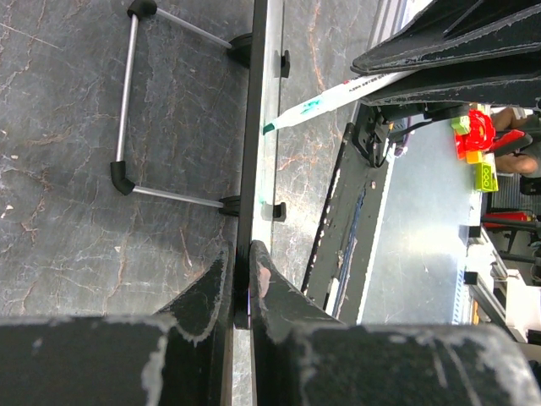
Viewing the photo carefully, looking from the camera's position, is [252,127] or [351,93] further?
[351,93]

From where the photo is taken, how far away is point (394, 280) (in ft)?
1.872

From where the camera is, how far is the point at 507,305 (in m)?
0.982

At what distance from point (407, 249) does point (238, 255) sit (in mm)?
542

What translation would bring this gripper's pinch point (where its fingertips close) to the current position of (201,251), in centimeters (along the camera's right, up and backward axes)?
(-4.8, -2.3, -16.5)

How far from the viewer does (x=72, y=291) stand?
9.21 inches

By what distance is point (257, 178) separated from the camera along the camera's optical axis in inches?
5.66

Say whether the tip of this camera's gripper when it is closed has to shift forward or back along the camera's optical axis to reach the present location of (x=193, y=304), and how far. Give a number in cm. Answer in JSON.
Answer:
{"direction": "back", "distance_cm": 6.4}

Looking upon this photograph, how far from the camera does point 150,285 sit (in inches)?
10.86

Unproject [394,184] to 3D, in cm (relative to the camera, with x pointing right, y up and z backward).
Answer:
(19.7, 2.9, -59.7)

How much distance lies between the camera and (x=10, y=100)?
21.5 centimetres

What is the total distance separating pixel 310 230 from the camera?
0.430 m

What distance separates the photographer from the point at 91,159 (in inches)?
9.83

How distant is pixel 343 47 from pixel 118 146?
377mm

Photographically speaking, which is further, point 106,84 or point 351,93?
point 106,84

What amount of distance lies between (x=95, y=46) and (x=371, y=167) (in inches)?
15.82

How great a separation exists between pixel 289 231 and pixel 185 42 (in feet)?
0.704

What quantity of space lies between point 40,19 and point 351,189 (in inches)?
15.30

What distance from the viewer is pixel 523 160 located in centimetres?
343.8

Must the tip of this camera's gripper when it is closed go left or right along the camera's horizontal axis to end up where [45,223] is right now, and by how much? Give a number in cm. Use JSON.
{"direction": "left", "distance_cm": 13.3}

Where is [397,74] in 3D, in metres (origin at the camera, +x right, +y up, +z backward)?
(0.061, 0.062, -0.179)

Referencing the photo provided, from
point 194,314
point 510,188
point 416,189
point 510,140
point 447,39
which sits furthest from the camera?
point 510,188

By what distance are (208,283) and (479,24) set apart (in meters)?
0.165

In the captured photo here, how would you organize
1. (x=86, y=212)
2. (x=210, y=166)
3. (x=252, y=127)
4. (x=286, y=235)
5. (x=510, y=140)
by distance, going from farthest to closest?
(x=510, y=140) > (x=286, y=235) > (x=210, y=166) > (x=86, y=212) > (x=252, y=127)

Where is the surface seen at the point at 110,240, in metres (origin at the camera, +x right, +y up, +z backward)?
(-0.115, -0.027, -0.255)

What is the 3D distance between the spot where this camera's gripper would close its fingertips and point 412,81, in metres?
0.115

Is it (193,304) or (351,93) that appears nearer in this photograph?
(193,304)
